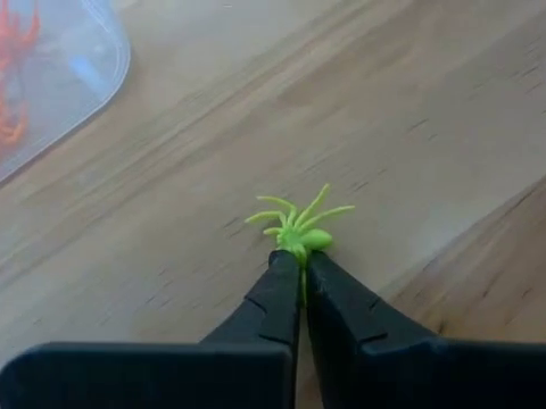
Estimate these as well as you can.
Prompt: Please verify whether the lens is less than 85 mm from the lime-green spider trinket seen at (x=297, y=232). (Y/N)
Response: N

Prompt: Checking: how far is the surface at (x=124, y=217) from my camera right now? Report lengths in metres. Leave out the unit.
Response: 0.113

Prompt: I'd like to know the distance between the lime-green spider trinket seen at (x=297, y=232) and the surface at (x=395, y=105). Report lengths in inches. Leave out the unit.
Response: 1.9

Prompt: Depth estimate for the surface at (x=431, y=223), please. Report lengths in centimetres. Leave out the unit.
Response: 10.4

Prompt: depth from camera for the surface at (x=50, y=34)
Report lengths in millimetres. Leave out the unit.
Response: 128

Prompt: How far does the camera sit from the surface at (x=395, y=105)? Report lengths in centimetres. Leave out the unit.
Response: 11.2

